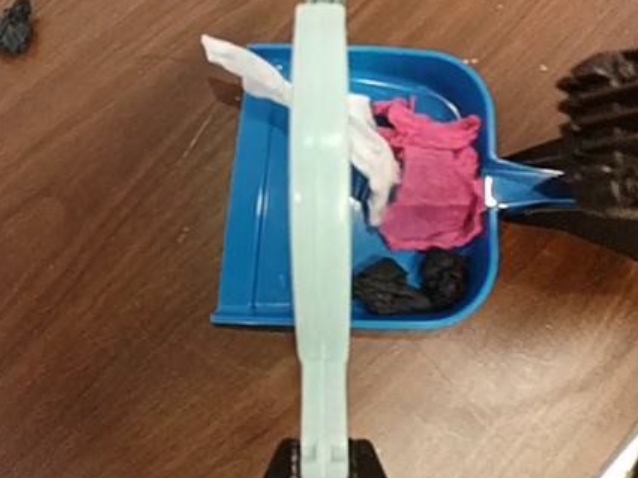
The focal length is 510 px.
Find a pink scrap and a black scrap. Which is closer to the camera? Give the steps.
Pink scrap: pixel (437, 208), depth ≈ 20.0 cm
Black scrap: pixel (8, 33), depth ≈ 22.5 cm
Compare the depths: 20.0 < 22.5
Answer: pink scrap
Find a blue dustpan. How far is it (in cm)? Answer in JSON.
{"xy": [448, 90], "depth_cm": 22.1}
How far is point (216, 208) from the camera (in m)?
0.217
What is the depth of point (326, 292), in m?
0.084
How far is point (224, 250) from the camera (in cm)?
20.6
